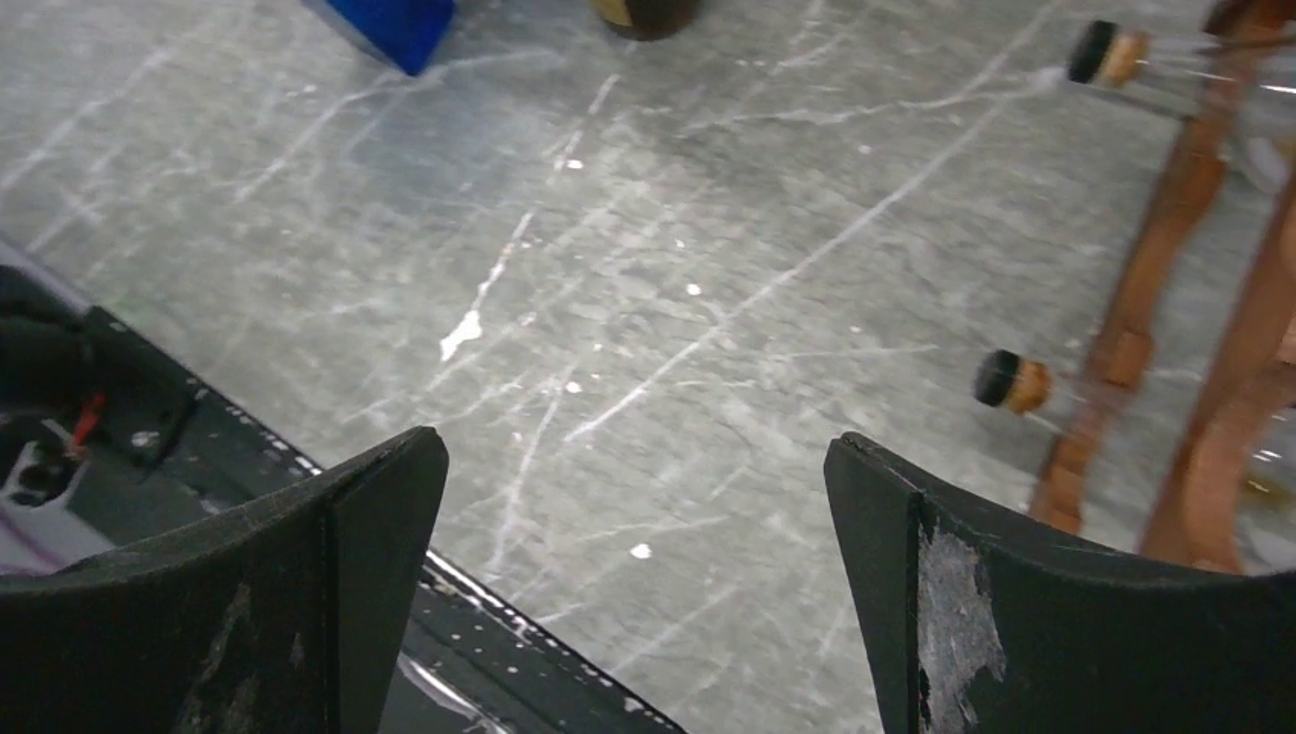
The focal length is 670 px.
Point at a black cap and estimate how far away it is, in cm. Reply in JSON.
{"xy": [997, 375], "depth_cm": 31.8}
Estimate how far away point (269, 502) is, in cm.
10.1
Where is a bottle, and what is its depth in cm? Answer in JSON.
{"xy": [1104, 61], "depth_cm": 32.1}
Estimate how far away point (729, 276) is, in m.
0.400
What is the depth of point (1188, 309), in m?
0.358
